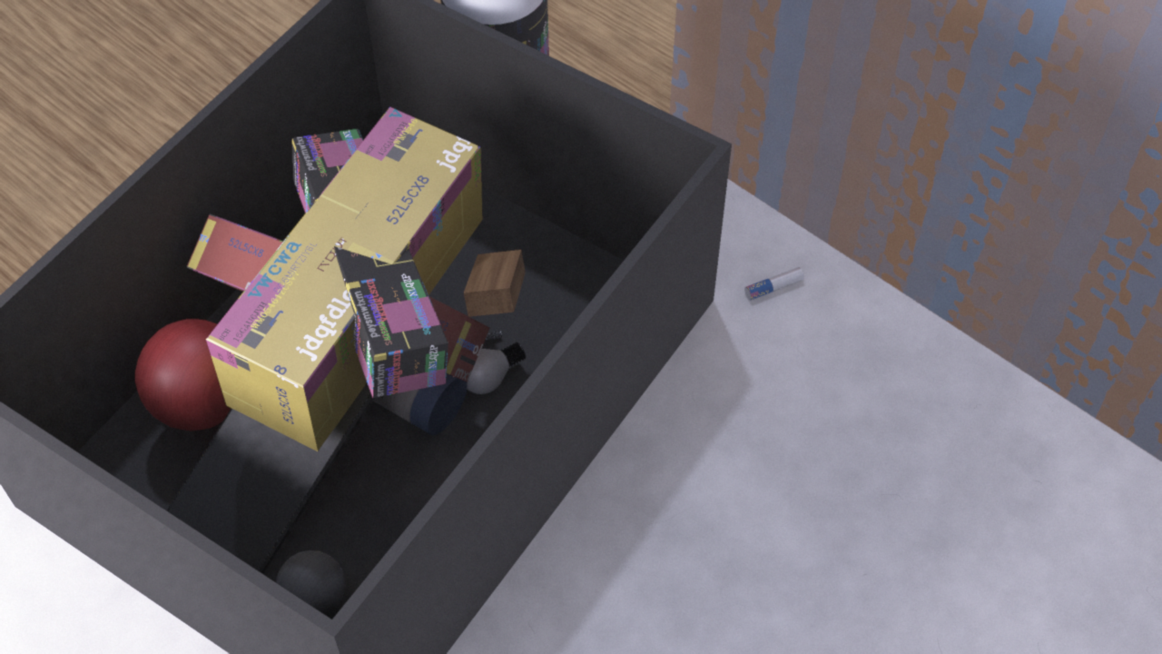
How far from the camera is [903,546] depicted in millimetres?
1000

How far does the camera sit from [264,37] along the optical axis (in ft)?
7.907

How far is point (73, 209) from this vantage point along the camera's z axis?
221.3 cm

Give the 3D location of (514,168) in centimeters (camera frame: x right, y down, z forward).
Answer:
(-4.9, -11.6, 112.7)

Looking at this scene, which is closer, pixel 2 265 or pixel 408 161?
pixel 408 161

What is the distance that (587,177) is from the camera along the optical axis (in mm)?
1080

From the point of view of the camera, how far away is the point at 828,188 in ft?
4.991

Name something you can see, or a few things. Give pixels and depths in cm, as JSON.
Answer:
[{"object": "block", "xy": [495, 283], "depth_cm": 97.3}, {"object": "bulb", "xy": [493, 368], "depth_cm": 104.4}]

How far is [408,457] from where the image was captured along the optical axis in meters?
1.035

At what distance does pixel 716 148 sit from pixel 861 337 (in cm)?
20.6

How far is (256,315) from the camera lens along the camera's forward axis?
2.952 feet

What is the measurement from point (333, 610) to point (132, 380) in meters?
0.224

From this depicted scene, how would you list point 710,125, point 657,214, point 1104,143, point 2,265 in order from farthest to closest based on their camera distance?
point 2,265
point 710,125
point 1104,143
point 657,214

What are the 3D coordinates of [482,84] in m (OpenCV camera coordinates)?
(-0.069, -0.170, 1.073)

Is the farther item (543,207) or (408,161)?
(543,207)

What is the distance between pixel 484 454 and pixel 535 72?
0.987 feet

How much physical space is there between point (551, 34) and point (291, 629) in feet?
5.614

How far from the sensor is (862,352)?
3.564ft
